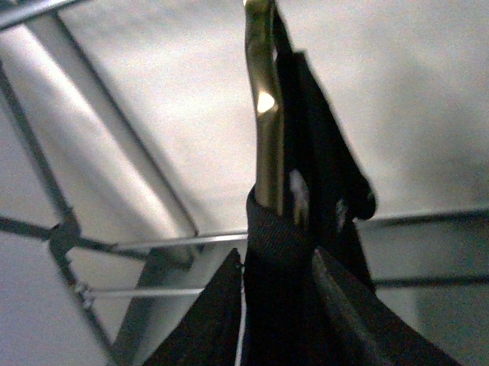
**Question:** In the picture from the camera on the wrist, what's the up/down difference between the clothes seen at (274, 244) and the gripper's direction line, in inches?
**Answer:** up by 0.4

